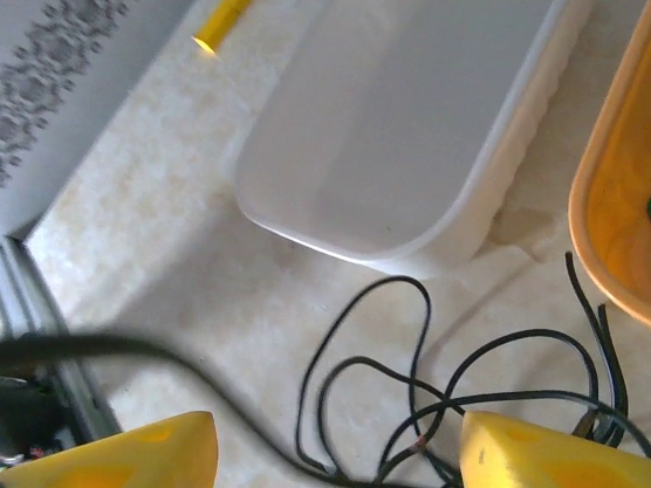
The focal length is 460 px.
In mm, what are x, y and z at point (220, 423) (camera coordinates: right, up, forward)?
(-70, -121, 306)

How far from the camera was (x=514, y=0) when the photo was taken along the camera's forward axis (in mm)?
308

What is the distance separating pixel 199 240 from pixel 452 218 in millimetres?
255

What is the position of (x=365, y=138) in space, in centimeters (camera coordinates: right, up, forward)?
(2.9, 7.6, 33.5)

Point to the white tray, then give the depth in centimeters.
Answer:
(418, 129), 31.3 centimeters

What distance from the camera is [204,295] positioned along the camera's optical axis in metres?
0.365

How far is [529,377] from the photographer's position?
0.218 meters

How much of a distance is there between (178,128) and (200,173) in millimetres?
86

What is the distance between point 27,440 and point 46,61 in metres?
0.440

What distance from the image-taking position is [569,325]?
21.7 centimetres

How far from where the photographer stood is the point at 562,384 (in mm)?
209

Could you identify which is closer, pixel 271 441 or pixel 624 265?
pixel 624 265

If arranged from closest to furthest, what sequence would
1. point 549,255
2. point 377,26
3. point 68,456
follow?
point 68,456 < point 549,255 < point 377,26

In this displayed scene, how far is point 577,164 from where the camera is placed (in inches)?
9.71

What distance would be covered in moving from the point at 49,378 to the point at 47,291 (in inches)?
4.82

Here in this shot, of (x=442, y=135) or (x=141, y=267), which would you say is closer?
(x=442, y=135)

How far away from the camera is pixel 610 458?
68mm

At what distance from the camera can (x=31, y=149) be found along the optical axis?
1.953ft
